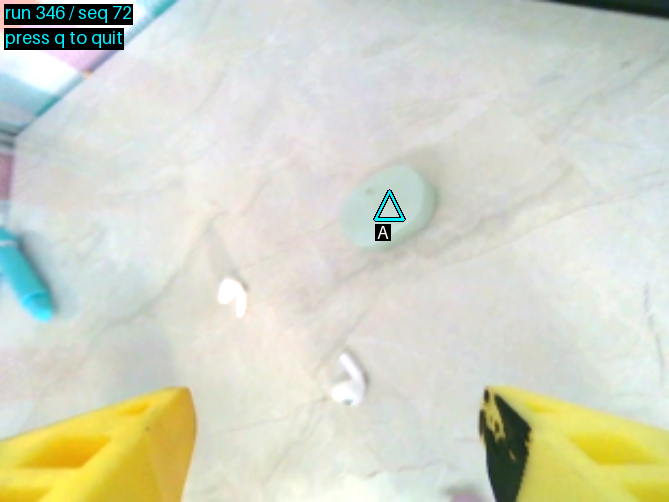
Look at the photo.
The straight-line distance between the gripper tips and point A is 163 mm.
